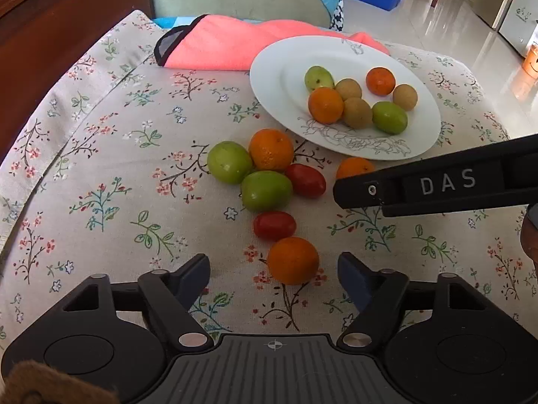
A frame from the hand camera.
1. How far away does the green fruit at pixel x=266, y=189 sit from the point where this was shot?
approximately 18.2 cm
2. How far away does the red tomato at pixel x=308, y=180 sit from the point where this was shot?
approximately 19.7 cm
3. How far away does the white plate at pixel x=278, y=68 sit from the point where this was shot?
approximately 27.8 cm
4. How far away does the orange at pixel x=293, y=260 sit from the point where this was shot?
approximately 15.8 cm
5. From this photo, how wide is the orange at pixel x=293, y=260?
approximately 3.1 cm
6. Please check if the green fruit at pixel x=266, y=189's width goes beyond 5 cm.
no
